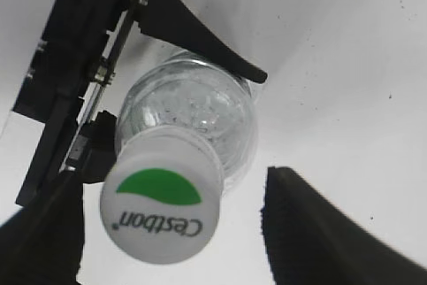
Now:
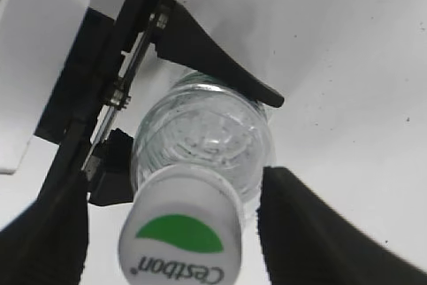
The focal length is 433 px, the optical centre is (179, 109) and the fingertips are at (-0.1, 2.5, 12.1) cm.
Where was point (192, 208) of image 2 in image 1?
[171, 162]
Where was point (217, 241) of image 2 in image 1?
[196, 193]
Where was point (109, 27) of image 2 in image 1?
[91, 4]
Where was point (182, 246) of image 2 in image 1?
[162, 199]
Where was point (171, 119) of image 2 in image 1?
[154, 90]
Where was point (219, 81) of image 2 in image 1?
[204, 58]
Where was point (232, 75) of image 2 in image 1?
[216, 51]
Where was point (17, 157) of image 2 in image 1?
out of view
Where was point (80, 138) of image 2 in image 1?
[66, 115]
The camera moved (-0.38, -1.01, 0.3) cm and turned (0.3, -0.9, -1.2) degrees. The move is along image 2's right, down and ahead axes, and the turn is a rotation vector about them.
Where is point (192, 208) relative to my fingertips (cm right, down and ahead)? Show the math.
Match in image 1: (171, 162)
Lens distortion: small
Without the rotation = (171, 162) rotated by (-0.3, 0.9, 1.2) degrees = (177, 164)
Shift in y = 164 − 208 = -44 px
Pixels from centre = 164 − 109 = 55 px
Depth = (focal length × move down − pixels from centre × move ahead) / shift = (433 × (-1.01) − 55 × 0.3) / (-44) = (-437.33 − 16.5) / (-44) = -453.83 / (-44) = 10.3 cm
Right of the camera = (x − centre x) × depth / focal length = (192 − 179) × 10.3 / 433 = 0.3 cm
Down from the camera = (y − centre y) × depth / focal length = (208 − 109) × 10.3 / 433 = 2.4 cm
Offset = (right, down, depth) − fingertips = (0.3, 2.4, 10.3) − (-0.1, 2.5, 12.1) = (0.4, -0.1, -1.8) cm
Between the fingers? yes
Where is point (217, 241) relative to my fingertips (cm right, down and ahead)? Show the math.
Match in image 1: (196, 193)
Lens distortion: small
Without the rotation = (196, 193) rotated by (-0.3, 0.9, 1.2) degrees = (201, 196)
Shift in y = 196 − 241 = -45 px
Pixels from centre = 196 − 109 = 87 px
Depth = (focal length × move down − pixels from centre × move ahead) / shift = (433 × (-1.01) − 87 × 0.3) / (-45) = (-437.33 − 26.1) / (-45) = -463.43 / (-45) = 10.3 cm
Right of the camera = (x − centre x) × depth / focal length = (217 − 179) × 10.3 / 433 = 0.9 cm
Down from the camera = (y − centre y) × depth / focal length = (241 − 109) × 10.3 / 433 = 3.1 cm
Offset = (right, down, depth) − fingertips = (0.9, 3.1, 10.3) − (-0.1, 2.5, 12.1) = (1.0, 0.6, -1.8) cm
Between the fingers? yes
